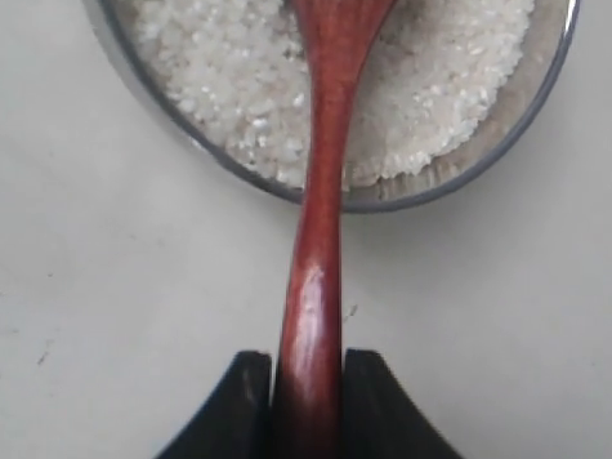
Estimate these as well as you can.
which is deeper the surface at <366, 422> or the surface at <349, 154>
the surface at <349, 154>
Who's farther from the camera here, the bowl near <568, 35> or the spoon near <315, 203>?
the bowl
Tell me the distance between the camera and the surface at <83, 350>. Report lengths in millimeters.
about 194 mm
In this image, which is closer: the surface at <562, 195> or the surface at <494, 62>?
the surface at <494, 62>
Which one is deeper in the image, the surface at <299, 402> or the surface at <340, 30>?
the surface at <340, 30>
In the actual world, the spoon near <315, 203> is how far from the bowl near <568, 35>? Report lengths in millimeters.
about 109 mm
